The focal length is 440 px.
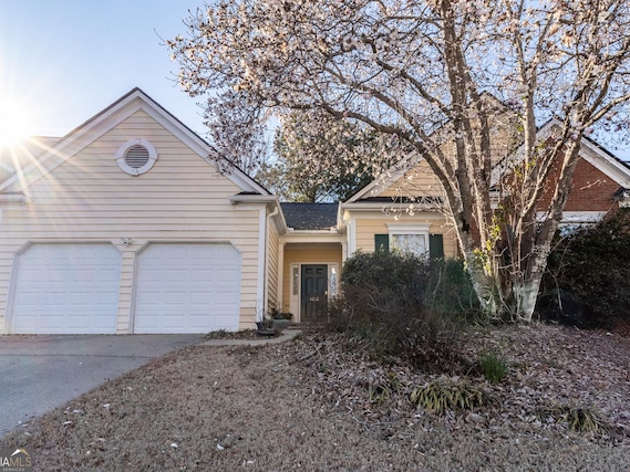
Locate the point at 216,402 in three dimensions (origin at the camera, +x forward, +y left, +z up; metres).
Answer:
(4.50, 1.01, -1.71)

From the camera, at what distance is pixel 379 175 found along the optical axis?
9.22 meters

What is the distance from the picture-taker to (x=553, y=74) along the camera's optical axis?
5793mm

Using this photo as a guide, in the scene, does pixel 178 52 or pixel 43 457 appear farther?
pixel 178 52

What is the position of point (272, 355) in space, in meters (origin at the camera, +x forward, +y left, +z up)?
(6.56, 0.63, -1.79)

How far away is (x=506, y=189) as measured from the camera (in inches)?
306

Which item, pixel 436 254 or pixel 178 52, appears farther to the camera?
pixel 436 254

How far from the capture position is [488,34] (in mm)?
5460

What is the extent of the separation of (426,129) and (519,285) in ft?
9.89

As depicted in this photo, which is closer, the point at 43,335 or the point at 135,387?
the point at 135,387

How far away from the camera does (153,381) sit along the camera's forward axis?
17.2 feet

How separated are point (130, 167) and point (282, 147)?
167 inches

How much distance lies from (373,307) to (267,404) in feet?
6.54

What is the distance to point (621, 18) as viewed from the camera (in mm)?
5489

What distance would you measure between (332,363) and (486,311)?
320 cm

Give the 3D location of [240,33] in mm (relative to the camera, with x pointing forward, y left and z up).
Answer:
(5984, 1010, 2760)

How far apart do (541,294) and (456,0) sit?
16.8 feet

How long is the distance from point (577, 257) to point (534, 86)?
12.2ft

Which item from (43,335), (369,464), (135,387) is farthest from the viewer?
(43,335)

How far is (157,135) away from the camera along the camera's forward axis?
1095 cm

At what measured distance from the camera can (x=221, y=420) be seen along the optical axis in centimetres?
403

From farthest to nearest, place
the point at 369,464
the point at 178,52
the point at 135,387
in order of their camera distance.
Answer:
1. the point at 178,52
2. the point at 135,387
3. the point at 369,464

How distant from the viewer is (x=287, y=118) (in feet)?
23.7
